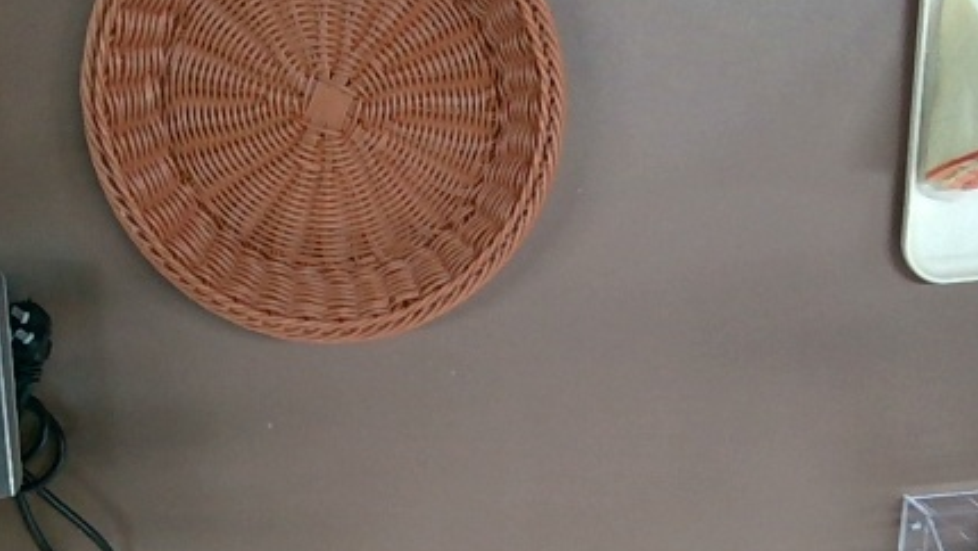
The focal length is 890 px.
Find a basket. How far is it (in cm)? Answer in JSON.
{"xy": [324, 67], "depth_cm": 56.3}
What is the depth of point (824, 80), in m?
0.60
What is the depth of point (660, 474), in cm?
68.0
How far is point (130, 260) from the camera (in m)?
0.61
